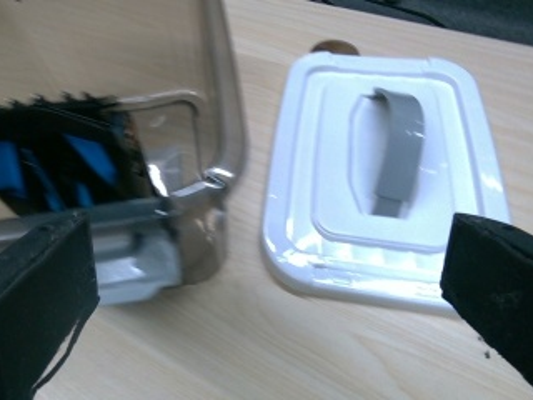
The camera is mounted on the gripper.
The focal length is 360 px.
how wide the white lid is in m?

0.173m

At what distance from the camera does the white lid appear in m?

0.246m

